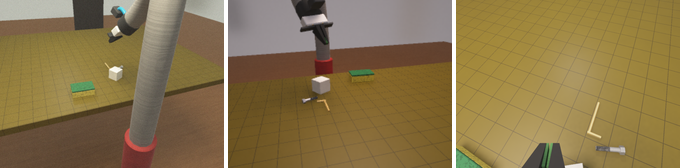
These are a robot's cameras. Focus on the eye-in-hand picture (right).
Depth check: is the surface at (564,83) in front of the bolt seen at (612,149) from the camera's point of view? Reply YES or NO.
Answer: NO
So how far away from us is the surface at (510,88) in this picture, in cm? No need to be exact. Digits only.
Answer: 30
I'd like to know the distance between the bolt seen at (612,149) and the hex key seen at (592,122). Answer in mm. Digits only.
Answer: 54
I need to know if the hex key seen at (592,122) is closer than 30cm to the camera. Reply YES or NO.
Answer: YES
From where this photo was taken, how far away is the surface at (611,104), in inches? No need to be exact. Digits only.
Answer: 11
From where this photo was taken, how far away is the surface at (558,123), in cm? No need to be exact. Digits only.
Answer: 26
